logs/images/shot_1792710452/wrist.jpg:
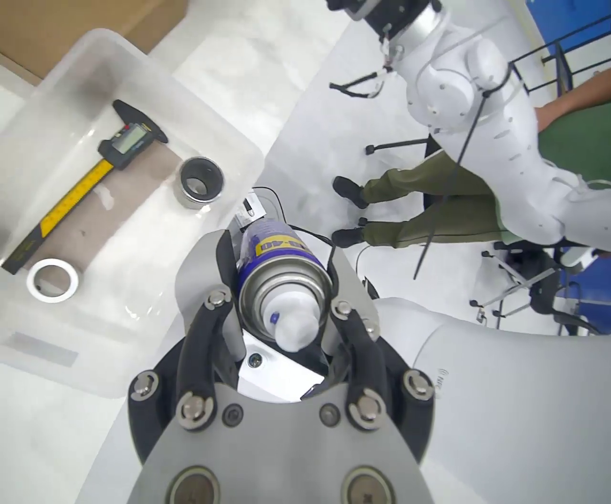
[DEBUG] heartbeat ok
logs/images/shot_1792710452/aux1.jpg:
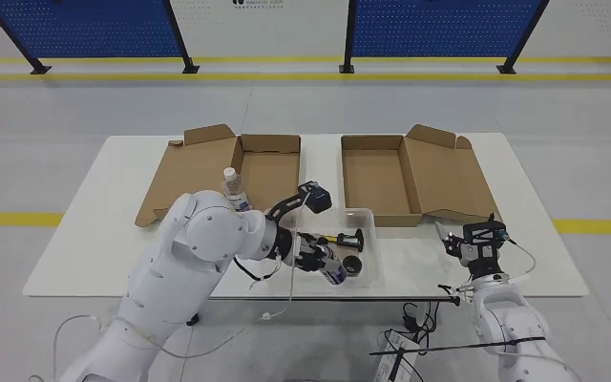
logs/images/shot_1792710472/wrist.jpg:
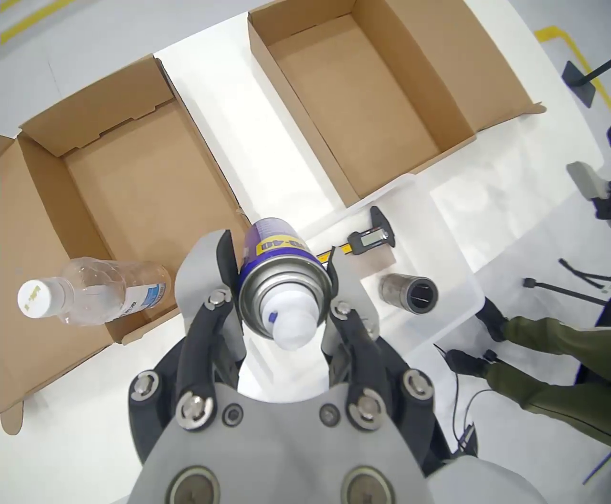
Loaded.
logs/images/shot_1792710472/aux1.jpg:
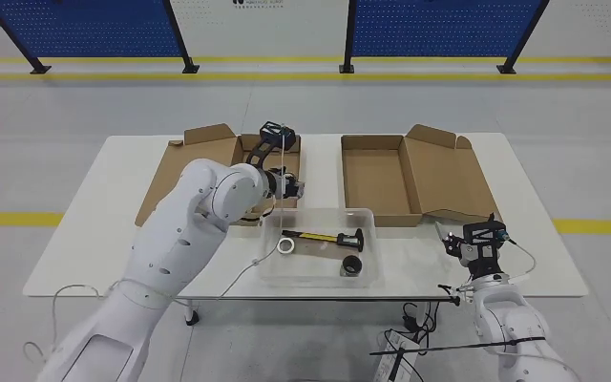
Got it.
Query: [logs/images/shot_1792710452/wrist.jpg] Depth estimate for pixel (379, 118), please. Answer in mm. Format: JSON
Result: {"answer_mm": 1484}
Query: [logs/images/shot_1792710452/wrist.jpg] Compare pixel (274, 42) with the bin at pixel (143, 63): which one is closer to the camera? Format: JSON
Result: {"answer": "bin at pixel (143, 63)"}
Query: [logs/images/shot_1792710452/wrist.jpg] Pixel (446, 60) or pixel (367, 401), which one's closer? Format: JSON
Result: {"answer": "pixel (367, 401)"}
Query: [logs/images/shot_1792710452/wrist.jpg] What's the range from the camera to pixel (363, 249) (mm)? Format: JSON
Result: {"answer_mm": 1399}
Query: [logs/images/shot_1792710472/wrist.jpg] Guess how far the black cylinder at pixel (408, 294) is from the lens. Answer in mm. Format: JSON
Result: {"answer_mm": 300}
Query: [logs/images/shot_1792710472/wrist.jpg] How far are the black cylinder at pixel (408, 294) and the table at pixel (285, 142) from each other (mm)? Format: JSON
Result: {"answer_mm": 295}
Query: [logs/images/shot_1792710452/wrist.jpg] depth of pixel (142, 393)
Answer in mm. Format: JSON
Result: {"answer_mm": 68}
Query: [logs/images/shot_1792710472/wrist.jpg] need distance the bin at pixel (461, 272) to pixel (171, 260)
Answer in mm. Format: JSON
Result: {"answer_mm": 408}
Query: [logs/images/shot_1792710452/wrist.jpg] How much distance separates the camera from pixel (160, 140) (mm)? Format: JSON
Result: {"answer_mm": 287}
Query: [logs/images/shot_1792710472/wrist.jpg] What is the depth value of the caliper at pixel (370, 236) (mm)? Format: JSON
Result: {"answer_mm": 355}
